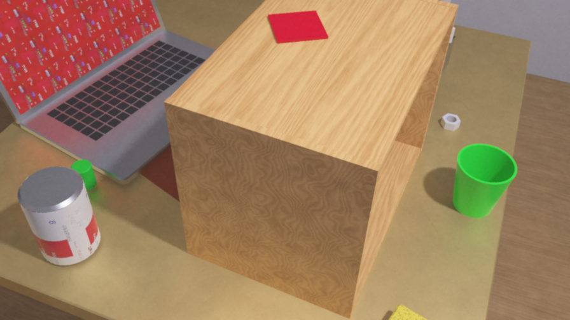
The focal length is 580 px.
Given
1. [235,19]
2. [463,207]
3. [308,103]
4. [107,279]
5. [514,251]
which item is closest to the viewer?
[308,103]

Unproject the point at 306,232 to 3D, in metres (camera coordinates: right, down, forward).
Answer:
(0.023, 0.076, 0.611)

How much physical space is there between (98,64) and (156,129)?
0.658 feet

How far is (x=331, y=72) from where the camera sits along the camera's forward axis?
61.8 cm

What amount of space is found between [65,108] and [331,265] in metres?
0.54

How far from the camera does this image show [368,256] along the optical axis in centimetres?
73.9

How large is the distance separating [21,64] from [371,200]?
0.63 meters

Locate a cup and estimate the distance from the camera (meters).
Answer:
(483, 168), 0.810 meters

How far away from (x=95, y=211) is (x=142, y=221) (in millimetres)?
70

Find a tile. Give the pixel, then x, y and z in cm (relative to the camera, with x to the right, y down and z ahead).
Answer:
(297, 26), at (1.4, -15.6, 67.5)

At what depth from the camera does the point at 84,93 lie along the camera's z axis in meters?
0.96

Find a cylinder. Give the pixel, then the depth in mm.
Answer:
(85, 173), 798 mm

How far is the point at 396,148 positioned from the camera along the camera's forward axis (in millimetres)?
887

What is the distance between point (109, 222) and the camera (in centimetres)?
78.1

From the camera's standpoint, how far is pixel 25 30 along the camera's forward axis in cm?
89.2

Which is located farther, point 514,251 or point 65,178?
point 514,251

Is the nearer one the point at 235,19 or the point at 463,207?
the point at 463,207

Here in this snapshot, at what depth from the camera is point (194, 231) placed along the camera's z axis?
0.71m

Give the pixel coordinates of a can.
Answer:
(60, 214)

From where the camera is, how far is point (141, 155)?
0.86 metres

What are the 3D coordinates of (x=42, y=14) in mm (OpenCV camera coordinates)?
(-381, -229, 911)
